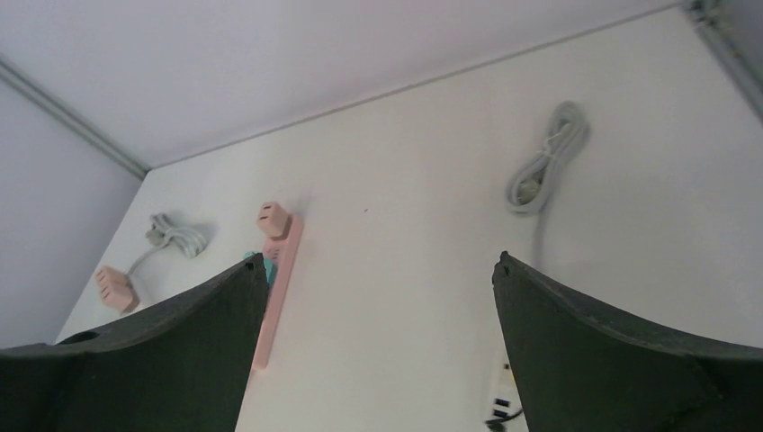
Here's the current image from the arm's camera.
Operator: For alignment with the pink power strip, is a left correction of the hand required?
(a) Yes
(b) No
Robot: (a) Yes
